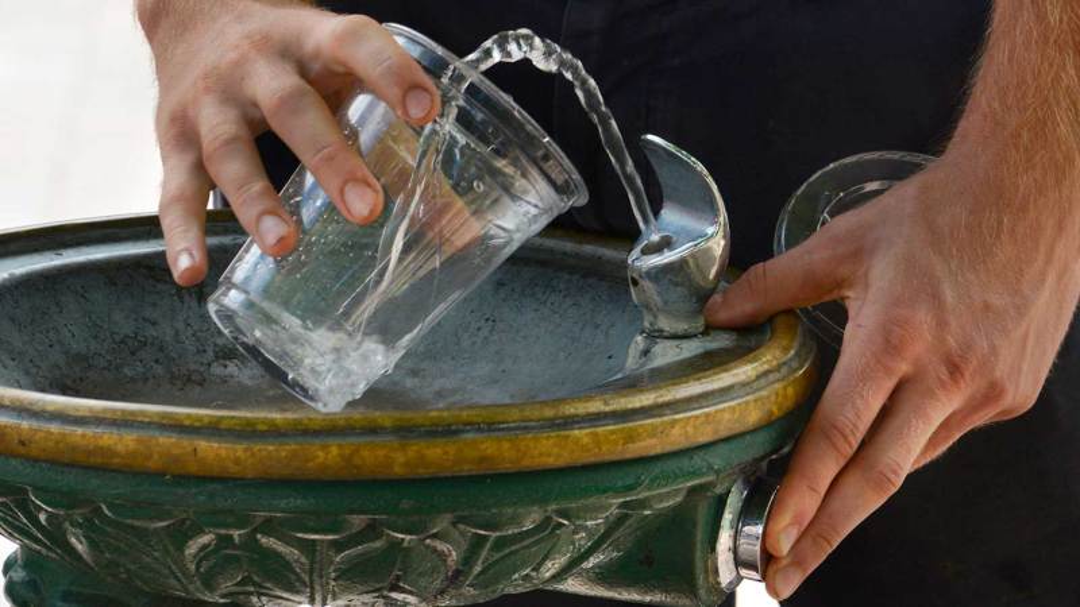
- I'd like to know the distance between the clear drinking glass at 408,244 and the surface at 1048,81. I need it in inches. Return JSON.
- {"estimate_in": 8.6}
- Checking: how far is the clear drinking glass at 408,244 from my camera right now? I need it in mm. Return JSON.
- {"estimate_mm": 850}
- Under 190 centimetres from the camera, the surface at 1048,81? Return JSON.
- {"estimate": true}
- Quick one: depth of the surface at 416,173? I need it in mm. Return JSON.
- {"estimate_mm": 841}
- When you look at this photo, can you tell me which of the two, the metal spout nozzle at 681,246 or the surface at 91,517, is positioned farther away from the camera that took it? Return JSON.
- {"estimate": "metal spout nozzle at 681,246"}
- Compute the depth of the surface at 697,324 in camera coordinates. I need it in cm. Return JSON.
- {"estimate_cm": 92.0}
